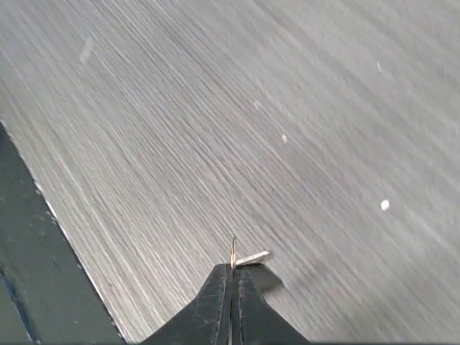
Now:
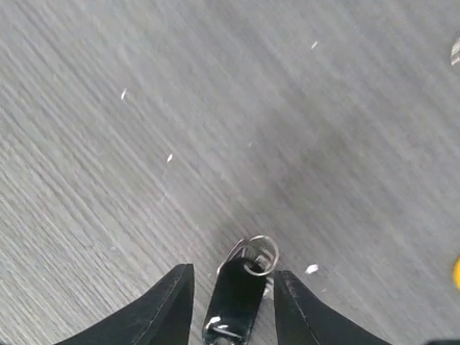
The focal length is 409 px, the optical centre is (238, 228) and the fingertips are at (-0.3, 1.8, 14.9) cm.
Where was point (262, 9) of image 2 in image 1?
[345, 52]
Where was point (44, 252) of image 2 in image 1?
[195, 202]
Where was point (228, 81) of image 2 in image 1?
[322, 90]
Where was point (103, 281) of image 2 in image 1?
[233, 220]
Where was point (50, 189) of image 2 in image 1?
[205, 162]
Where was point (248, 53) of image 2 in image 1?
[335, 74]
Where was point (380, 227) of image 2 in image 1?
[435, 173]
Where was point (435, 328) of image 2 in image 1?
out of view
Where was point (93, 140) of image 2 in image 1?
[234, 130]
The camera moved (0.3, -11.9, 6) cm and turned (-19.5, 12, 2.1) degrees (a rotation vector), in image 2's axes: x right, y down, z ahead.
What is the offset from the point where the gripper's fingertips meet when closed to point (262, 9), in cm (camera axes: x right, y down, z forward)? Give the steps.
Match in image 1: (345, 52)
Lens distortion: small
Corrected for the turn = (345, 52) rotated by (19.5, -12, -2.1) degrees = (260, -143)
Parallax in y = -143 - 9 = -152 px
Pixels from centre = -143 - 228 = -371 px
Depth = (focal length * move down - pixels from centre * move ahead) / parallax = (409 * (-11.9) - (-371) * 6) / (-152) = (-4867.1 - (-2226)) / (-152) = -2641.1 / (-152) = 17.4 cm
Right of the camera = (x - centre x) * depth / focal length = (262 - 238) * 17.4 / 409 = 1.0 cm
Down from the camera = (y - centre y) * depth / focal length = (9 - 228) * 17.4 / 409 = -9.3 cm
Offset = (right, down, depth) - fingertips = (1.0, -9.3, 17.4) - (-0.3, 1.8, 14.9) = (1.3, -11.1, 2.5) cm
Between the fingers? no
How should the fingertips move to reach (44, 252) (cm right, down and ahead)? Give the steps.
Match in image 1: (195, 202)
Lens distortion: small
Corrected for the turn = (195, 202) rotated by (19.5, -12, -2.1) degrees = (92, 51)
Parallax in y = 51 - 252 = -201 px
Pixels from centre = 51 - 228 = -177 px
Depth = (focal length * move down - pixels from centre * move ahead) / parallax = (409 * (-11.9) - (-177) * 6) / (-201) = (-4867.1 - (-1062)) / (-201) = -3805.1 / (-201) = 18.9 cm
Right of the camera = (x - centre x) * depth / focal length = (44 - 238) * 18.9 / 409 = -9.0 cm
Down from the camera = (y - centre y) * depth / focal length = (252 - 228) * 18.9 / 409 = 1.1 cm
Offset = (right, down, depth) - fingertips = (-9.0, 1.1, 18.9) - (-0.3, 1.8, 14.9) = (-8.7, -0.7, 4.0) cm
Between the fingers? no
